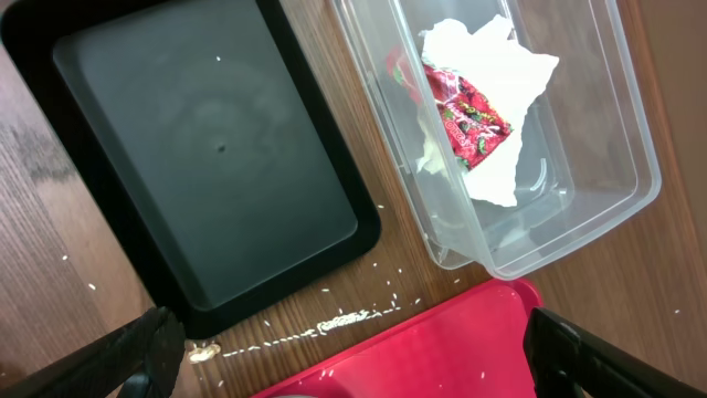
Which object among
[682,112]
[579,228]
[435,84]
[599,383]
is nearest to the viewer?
[599,383]

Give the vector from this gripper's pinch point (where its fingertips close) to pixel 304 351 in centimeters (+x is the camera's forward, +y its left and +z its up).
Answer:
(24.2, 4.6, -10.8)

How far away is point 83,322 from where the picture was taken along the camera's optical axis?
29.0 cm

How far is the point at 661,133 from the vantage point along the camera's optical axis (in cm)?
44.5

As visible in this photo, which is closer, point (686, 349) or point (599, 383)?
point (599, 383)

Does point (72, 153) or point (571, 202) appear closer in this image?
point (72, 153)

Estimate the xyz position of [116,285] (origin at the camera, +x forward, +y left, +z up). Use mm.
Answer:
(294, 197, -71)

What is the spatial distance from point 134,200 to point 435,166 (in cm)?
26.4

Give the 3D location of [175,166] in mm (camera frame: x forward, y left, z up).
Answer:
(302, 151, 28)

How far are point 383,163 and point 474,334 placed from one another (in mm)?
207

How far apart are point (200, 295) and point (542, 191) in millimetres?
364

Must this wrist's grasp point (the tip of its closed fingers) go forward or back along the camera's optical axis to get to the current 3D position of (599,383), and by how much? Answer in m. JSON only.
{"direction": "back", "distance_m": 0.028}

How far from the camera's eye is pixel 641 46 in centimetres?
43.3

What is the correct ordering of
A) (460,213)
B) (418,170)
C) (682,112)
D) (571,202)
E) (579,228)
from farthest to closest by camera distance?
1. (682,112)
2. (571,202)
3. (418,170)
4. (579,228)
5. (460,213)

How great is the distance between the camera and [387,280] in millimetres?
356

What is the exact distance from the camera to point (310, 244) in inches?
13.16

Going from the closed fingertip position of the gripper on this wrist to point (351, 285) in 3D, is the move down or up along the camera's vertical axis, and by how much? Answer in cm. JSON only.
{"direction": "down", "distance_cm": 4.9}

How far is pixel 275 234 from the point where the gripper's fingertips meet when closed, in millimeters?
240

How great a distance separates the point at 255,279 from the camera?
0.323 m

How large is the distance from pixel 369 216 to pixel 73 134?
0.252 meters

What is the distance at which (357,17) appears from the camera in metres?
0.330

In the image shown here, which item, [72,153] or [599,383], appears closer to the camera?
[599,383]

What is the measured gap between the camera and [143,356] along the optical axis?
0.258 ft

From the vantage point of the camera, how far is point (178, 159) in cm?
30.2

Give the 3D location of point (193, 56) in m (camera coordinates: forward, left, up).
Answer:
(0.302, 0.136, 0.121)

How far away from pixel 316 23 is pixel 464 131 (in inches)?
6.70

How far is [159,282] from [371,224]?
0.628 ft
